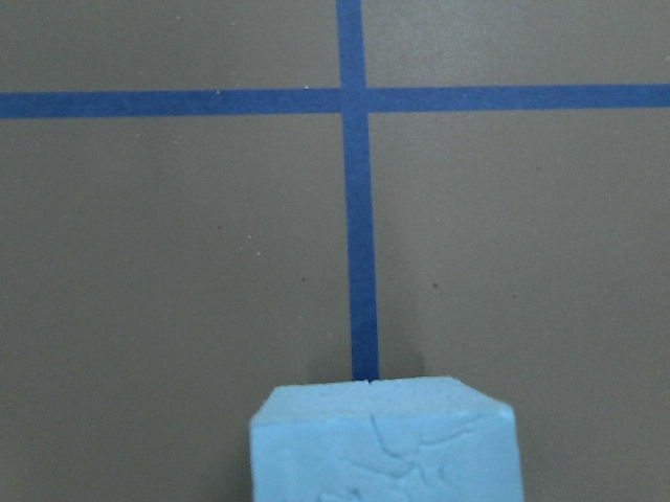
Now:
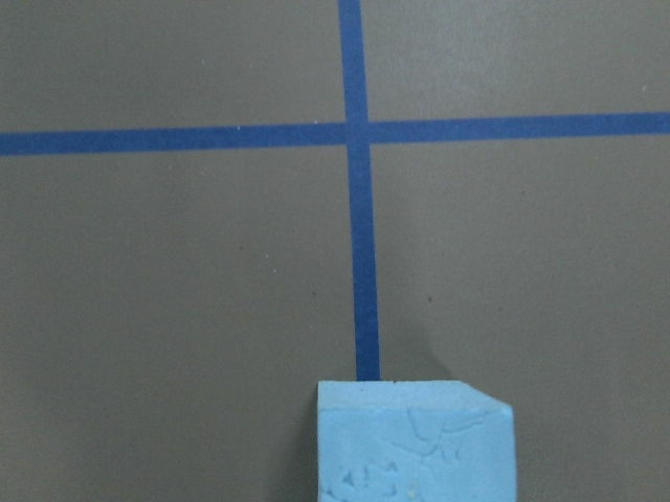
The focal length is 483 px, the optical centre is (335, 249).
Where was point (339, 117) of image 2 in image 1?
[334, 82]
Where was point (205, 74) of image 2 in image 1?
[181, 31]
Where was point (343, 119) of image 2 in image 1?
[338, 85]
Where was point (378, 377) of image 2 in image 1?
[376, 372]
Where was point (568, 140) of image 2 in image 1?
[587, 112]
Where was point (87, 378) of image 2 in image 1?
[37, 377]
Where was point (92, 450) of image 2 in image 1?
[42, 462]
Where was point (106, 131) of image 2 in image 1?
[65, 92]
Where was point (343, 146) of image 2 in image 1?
[338, 115]
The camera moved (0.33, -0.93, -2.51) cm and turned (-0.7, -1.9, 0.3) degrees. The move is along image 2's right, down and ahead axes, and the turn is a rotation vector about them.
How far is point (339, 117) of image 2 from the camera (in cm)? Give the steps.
Match in image 1: (334, 82)
Lens distortion: small
Corrected for the turn = (334, 82) rotated by (0.7, 1.9, -0.3) degrees = (349, 75)
Shift in y = 75 − 117 = -42 px
Pixels from centre = 75 − 249 = -174 px
Depth = (focal length × move down − pixels from centre × move ahead) ÷ shift = (483 × (-0.93) − (-174) × (-2.51)) ÷ (-42) = (-449.19 − 436.74) ÷ (-42) = -885.93 ÷ (-42) = 21.1 cm
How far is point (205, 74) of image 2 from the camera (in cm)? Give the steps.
Match in image 1: (181, 31)
Lens distortion: small
Corrected for the turn = (181, 31) rotated by (0.7, 1.9, -0.3) degrees = (197, 27)
Shift in y = 27 − 74 = -47 px
Pixels from centre = 27 − 249 = -222 px
Depth = (focal length × move down − pixels from centre × move ahead) ÷ shift = (483 × (-0.93) − (-222) × (-2.51)) ÷ (-47) = (-449.19 − 557.22) ÷ (-47) = -1006.41 ÷ (-47) = 21.4 cm
